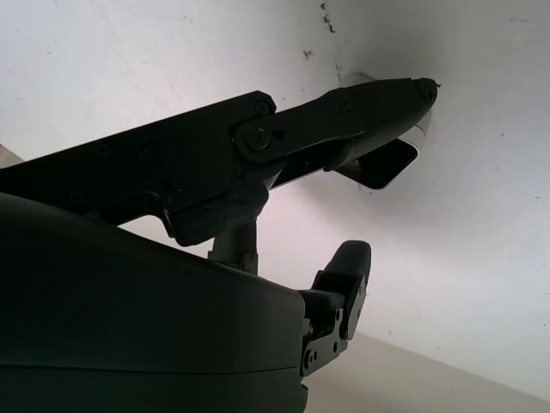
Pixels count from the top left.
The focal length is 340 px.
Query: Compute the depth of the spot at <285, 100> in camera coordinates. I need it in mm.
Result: About 178 mm.
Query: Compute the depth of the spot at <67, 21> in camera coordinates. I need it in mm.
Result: About 191 mm.
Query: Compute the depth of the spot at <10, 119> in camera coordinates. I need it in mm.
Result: About 384 mm.
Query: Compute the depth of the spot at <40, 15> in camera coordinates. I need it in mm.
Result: About 196 mm.
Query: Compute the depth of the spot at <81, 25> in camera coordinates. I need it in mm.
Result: About 189 mm.
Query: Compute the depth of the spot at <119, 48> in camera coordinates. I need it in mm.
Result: About 193 mm.
